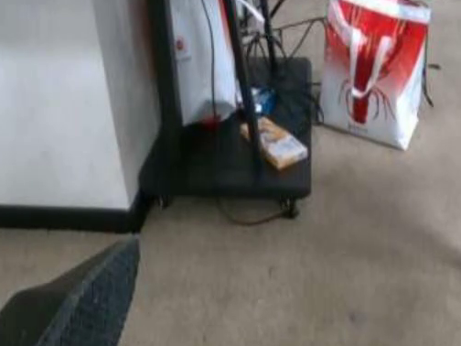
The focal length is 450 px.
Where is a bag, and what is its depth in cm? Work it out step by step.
Location: (376, 31)
Edges: (324, 62), (421, 73)
Span in the image = sqrt((421 - 324)^2 + (73 - 62)^2) = 98 px
Real span: about 28.3 cm
Distance from the camera = focal length * real span / span in the image = 450 * 28.3 / 98 = 129.9 cm
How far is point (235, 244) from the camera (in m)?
1.037
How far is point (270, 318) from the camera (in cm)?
88.9
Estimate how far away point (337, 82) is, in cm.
133.5
